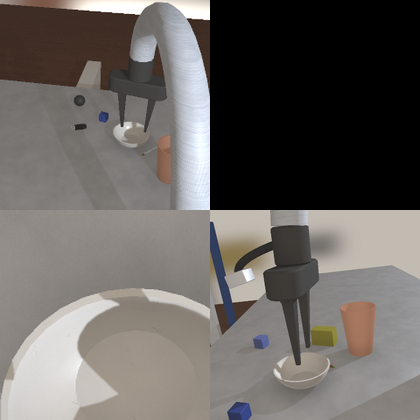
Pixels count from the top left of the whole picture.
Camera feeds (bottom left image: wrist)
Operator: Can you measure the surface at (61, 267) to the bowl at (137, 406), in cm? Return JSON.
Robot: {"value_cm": 7.4}
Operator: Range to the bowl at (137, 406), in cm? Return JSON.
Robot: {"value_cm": 20.9}
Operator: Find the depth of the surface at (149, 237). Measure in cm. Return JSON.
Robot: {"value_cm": 19.2}
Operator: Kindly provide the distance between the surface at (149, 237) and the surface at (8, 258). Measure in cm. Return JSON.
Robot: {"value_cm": 6.4}
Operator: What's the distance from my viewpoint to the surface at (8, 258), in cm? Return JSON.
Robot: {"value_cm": 20.0}
